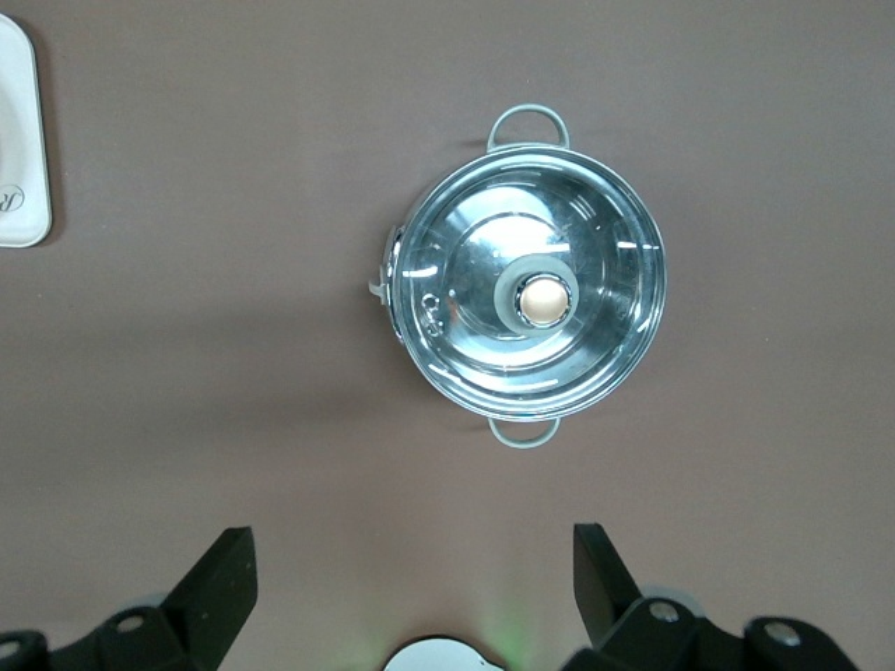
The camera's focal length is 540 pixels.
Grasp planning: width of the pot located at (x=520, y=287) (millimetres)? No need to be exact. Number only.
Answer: 244
